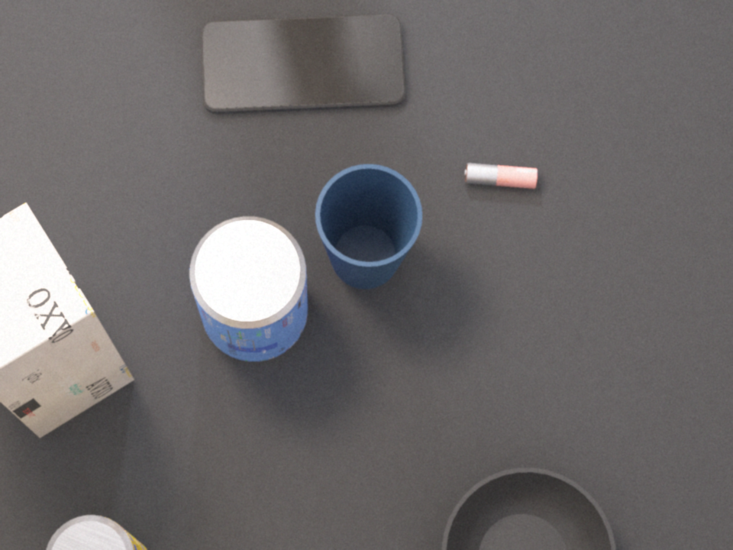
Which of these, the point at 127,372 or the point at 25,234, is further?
the point at 127,372

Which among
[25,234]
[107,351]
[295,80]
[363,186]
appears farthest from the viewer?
[295,80]

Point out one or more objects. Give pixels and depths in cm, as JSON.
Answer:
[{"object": "battery", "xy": [501, 176], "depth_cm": 112.8}, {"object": "can", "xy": [250, 288], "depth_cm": 100.3}]

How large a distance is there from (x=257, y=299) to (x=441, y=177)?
0.671ft

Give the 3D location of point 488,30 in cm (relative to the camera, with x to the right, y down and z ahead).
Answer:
(9.0, -18.1, 117.2)

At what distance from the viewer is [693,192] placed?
45.03 inches

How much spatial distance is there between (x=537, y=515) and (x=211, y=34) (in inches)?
16.37

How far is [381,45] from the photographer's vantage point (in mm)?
1158

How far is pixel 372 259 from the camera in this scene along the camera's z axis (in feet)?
3.68

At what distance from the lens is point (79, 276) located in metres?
1.12

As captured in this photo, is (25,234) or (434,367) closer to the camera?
(25,234)

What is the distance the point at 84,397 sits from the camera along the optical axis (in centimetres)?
106.0

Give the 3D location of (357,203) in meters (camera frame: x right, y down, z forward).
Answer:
(-0.006, -0.049, 1.088)

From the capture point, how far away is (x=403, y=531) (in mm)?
1076

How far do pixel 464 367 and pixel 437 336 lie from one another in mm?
29

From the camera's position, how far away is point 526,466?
3.575ft

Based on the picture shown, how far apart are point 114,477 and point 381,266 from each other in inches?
9.30

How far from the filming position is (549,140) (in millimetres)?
1151
